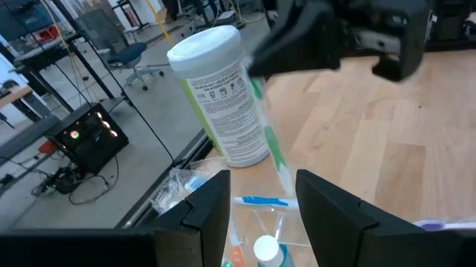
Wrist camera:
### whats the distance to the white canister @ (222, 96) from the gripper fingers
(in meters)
Close to 0.24 meters.

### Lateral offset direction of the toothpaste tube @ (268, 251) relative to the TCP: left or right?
I'm going with right.

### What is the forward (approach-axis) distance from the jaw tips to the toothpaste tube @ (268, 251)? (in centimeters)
Close to 6 centimeters.

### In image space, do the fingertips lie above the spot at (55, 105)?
No.

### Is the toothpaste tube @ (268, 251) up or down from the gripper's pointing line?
Go down.

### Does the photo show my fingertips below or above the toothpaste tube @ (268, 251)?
The fingertips appear above the toothpaste tube @ (268, 251) in the photo.

